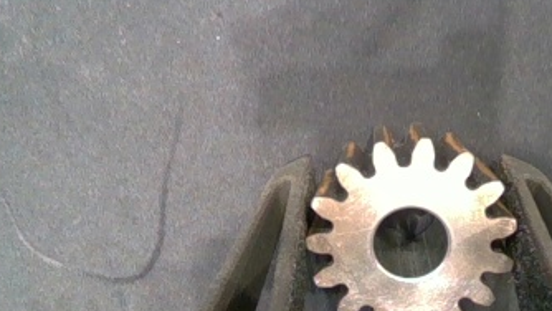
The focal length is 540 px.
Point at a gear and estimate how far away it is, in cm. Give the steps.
Location: (417, 199)
Opposite edges: (331, 223), (500, 239)
Size in pixels = √((500 − 331)² + (239 − 223)²) = 170 px
Physical size ≈ 3.4 cm
Distance = focal length × physical size / size in pixels = 540 × 3.4 / 170 = 10.8 cm
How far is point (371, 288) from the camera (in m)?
0.112
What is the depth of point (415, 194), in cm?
10.7
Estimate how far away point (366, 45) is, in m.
0.121
